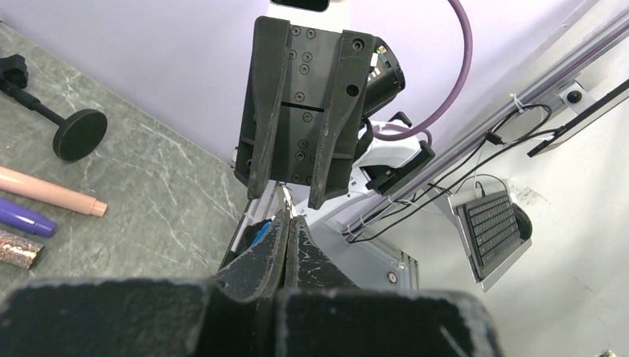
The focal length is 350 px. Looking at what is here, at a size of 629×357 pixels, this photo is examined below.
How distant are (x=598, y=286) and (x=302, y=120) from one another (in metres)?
1.539

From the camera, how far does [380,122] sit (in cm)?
49.0

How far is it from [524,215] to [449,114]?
362 mm

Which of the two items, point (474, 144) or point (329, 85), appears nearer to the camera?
point (329, 85)

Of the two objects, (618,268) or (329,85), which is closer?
(329,85)

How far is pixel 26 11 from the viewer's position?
75.8 cm

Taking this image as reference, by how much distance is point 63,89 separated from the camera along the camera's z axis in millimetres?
731

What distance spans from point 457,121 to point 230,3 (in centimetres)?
56.2

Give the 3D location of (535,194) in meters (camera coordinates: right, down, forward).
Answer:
(0.660, 0.048, 1.045)

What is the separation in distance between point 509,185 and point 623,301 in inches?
30.10

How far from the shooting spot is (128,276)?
0.586 meters

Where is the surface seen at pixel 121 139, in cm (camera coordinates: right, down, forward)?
(-42.1, -8.6, 74.4)

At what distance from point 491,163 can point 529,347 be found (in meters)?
1.112

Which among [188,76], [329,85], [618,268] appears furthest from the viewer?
[618,268]

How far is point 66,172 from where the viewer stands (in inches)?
24.70

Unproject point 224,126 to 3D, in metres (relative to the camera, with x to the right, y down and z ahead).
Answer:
(-0.226, -0.130, 0.870)

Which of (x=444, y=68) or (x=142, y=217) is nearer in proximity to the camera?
(x=142, y=217)

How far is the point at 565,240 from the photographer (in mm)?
1149

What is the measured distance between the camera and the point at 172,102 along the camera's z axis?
2.781 ft

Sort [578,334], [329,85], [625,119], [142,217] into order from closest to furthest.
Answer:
[329,85] < [142,217] < [625,119] < [578,334]

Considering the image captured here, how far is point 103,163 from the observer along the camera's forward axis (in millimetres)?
683

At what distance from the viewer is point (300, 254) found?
3.83 inches

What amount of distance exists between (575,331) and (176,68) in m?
1.806
